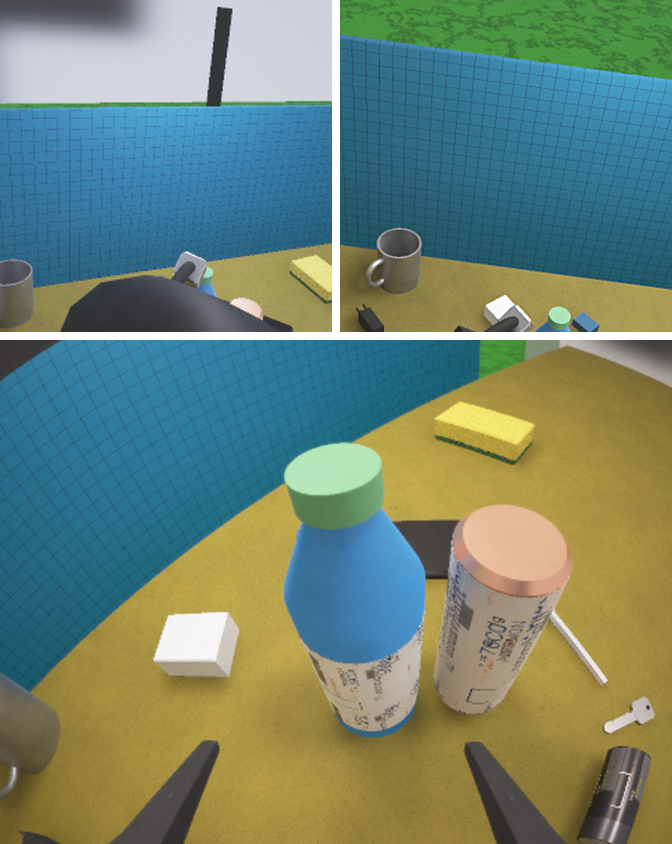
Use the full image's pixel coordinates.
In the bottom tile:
Input: Which of the can at (496, 602) and the mug at (4, 727) is at the front, depth-wise? Reply in plain English.
Output: It's the can.
Input: Distance between the can at (496, 602) and the hex key at (578, 649) please
Reply in plain English.
Output: About 15.9 centimetres.
Input: Give me the range from the camera to the block at (197, 645). Reply in plain English.
Output: The depth is 26.2 centimetres.
Input: What is the depth value of the spot at (634, 382)? Reply in plain English.
Output: 60.1 centimetres from the camera.
Input: How far does the camera sit from the bottle at (355, 589)? Reply in plain English.
Output: Approximately 12.3 centimetres.
Input: Compare the battery at (615, 799) with the hex key at (578, 649): which one is closer to the camera? Reply in plain English.
Output: The battery, by the look of it.
Input: Looking at this photo, is the spot at (168, 528) or the spot at (39, 787) farther from where the picture was taken? Reply in plain English.
Output: The spot at (168, 528) is further away.
Input: I want to know how far the spot at (496, 729) is from the camera. Reply in plain English.
Output: I'd estimate 21.5 centimetres.
